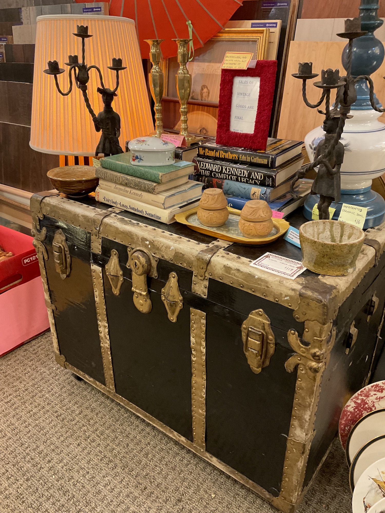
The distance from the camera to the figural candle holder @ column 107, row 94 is 1.50 meters.
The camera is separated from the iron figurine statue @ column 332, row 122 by 1.21 meters.
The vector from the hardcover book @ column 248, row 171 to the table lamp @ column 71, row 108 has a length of 0.54 meters.
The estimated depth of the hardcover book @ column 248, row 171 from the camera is 1.42 meters.
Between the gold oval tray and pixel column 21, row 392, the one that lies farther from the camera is pixel column 21, row 392.
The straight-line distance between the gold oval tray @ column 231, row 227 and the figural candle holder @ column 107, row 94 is 0.49 meters.
